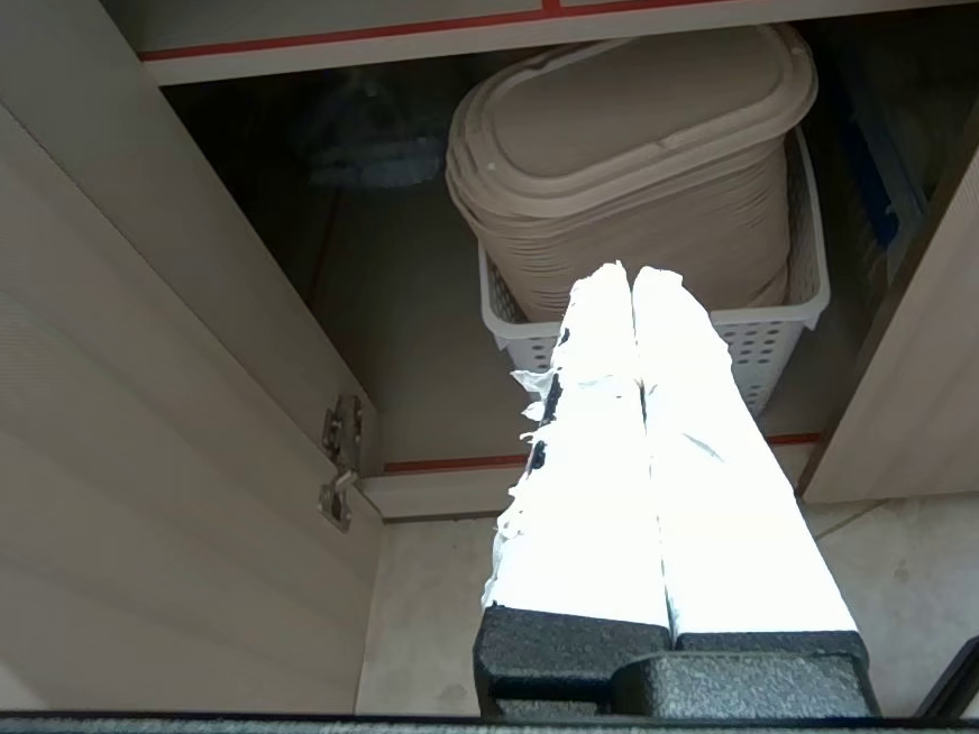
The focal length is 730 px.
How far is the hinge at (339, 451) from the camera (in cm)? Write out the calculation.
Actual size ~ 10.9 cm
Edges: (334, 526), (344, 395)
Size in the image = sqrt((344 - 334)**2 + (526 - 395)**2) = 131 px
Distance = focal length * actual size / size in the image = 730 * 10.9 / 131 = 60.7 cm
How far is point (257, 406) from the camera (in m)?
0.491
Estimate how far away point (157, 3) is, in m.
0.412
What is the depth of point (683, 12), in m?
0.381
